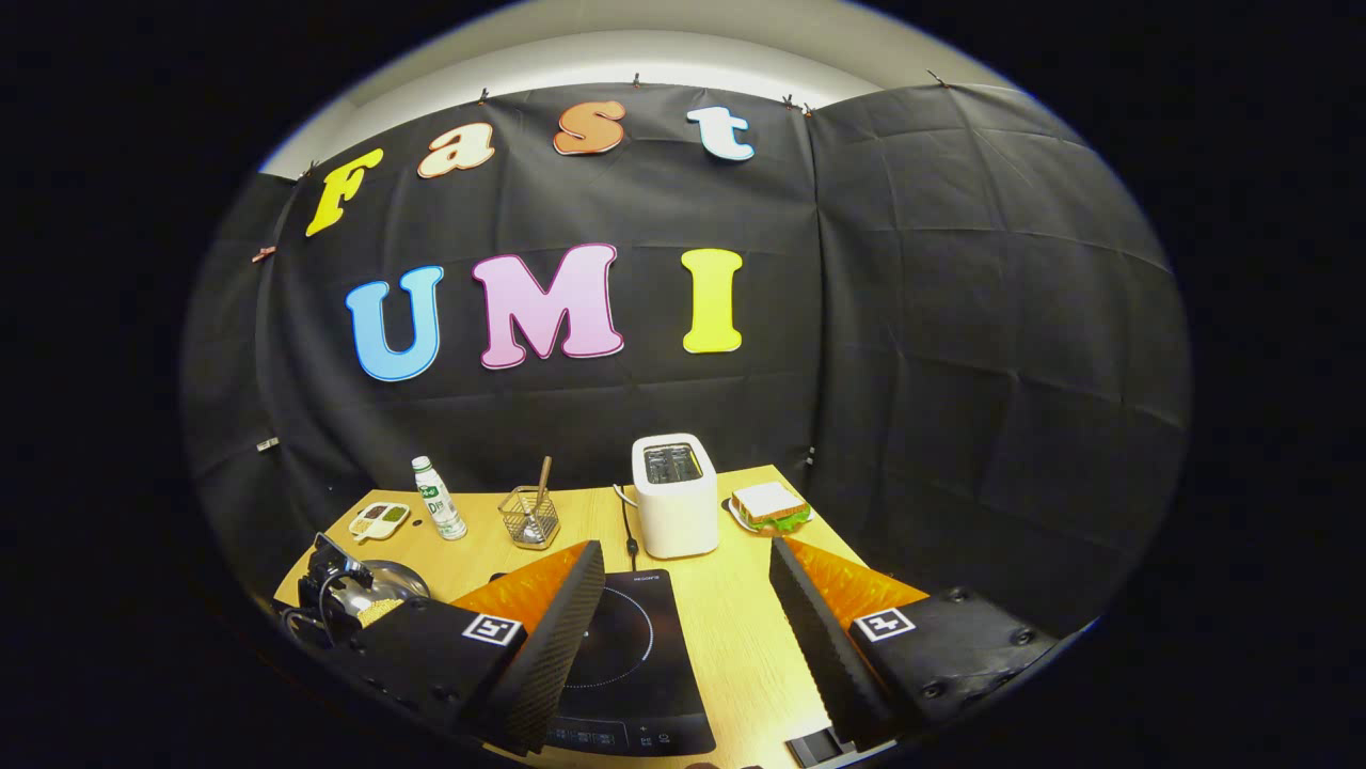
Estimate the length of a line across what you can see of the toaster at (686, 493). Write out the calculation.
Actual size ≈ 11.7 cm
Edges: (636, 500), (716, 489)
Size in the image = √((716 - 636)² + (500 - 489)²) = 81 px
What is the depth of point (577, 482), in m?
0.894
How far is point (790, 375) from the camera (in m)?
0.975
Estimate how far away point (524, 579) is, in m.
0.097
